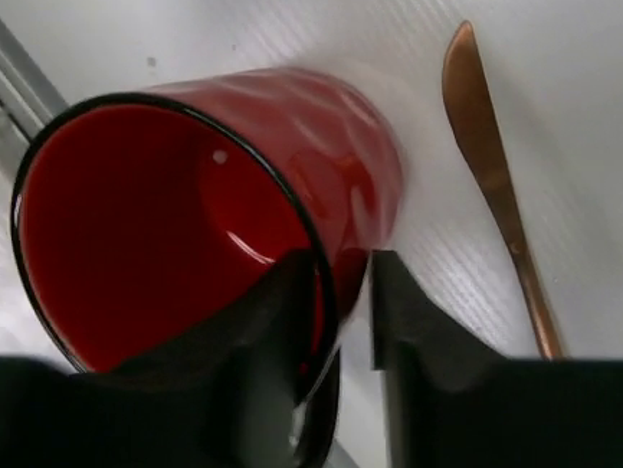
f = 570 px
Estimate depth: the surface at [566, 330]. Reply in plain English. In camera coordinates, the surface at [566, 330] has a depth of 19.4 cm.
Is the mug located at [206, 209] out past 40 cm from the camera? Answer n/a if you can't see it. no
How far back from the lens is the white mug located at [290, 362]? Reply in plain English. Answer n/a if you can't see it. n/a
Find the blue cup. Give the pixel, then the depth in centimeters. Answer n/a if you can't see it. n/a
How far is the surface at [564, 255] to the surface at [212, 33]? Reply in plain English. As the crow flies, the surface at [564, 255] to the surface at [212, 33] is 14.6 cm.
